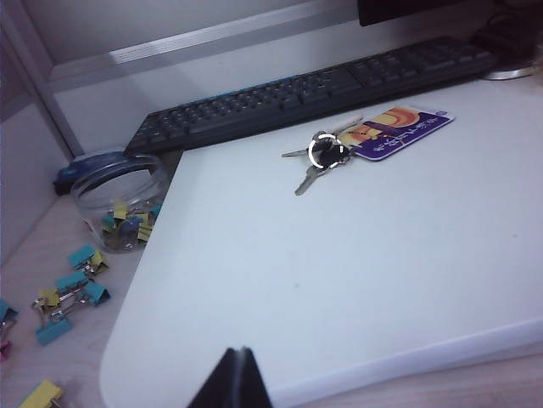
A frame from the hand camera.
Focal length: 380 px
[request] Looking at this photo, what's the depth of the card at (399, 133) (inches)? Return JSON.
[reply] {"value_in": 14.5}
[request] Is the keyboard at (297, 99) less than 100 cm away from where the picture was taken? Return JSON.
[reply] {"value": true}
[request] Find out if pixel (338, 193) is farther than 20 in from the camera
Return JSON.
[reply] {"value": false}
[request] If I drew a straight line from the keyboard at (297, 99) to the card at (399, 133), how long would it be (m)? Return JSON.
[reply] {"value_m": 0.139}
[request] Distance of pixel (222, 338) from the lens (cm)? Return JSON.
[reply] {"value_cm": 21.9}
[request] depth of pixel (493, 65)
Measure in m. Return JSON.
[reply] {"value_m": 0.432}
